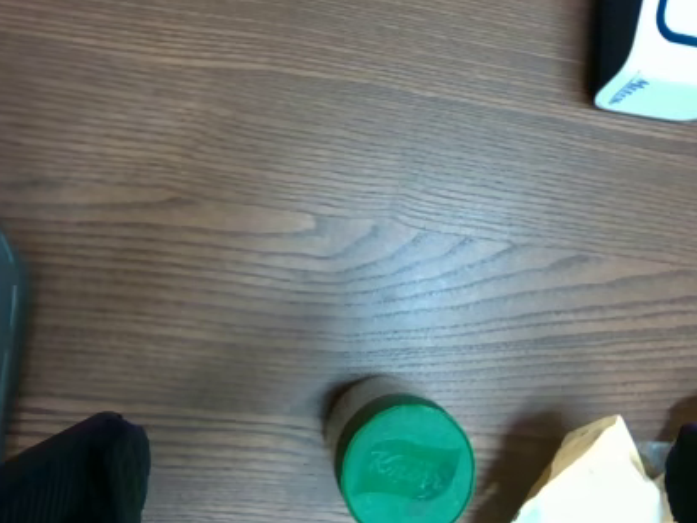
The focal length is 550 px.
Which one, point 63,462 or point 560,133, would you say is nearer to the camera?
point 63,462

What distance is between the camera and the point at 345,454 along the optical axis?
0.258 m

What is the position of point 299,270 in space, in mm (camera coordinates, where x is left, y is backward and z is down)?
(29, -343, 6)

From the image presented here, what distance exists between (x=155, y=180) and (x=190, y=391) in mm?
126

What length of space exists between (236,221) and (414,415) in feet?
0.524

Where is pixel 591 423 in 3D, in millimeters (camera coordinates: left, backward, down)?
(-163, -357, 109)

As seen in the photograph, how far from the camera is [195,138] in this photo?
0.341 meters

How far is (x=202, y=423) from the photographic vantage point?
332 millimetres

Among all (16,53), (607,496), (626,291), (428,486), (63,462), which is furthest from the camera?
(626,291)

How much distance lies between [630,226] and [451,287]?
0.138m

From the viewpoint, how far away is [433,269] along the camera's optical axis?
1.154 ft

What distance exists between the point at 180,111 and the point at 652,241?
1.067 feet

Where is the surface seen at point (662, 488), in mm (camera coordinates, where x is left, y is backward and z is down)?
(-193, -321, 140)

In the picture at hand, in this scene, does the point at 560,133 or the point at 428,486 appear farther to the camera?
the point at 560,133

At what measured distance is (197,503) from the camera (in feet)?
1.078

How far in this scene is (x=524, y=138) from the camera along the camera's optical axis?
0.364 m

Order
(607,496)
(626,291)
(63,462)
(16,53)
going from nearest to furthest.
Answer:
(63,462) → (607,496) → (16,53) → (626,291)

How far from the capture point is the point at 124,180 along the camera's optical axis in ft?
1.101

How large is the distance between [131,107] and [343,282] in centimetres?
16.4

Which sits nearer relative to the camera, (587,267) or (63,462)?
(63,462)

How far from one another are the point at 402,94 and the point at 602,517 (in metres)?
0.283

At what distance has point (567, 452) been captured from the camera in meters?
0.325

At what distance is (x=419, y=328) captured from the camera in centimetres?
34.9
